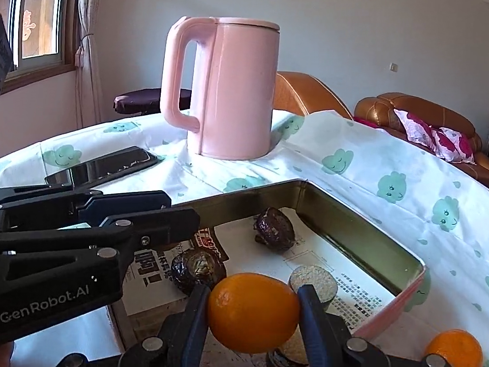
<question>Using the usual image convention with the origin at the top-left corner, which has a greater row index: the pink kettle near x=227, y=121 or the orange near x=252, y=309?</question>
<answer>the orange</answer>
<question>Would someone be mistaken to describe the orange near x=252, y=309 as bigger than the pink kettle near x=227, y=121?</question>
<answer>yes</answer>
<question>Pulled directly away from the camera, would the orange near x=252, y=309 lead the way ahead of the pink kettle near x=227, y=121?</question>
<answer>no</answer>
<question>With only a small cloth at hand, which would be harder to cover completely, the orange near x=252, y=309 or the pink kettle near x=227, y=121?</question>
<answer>the pink kettle</answer>
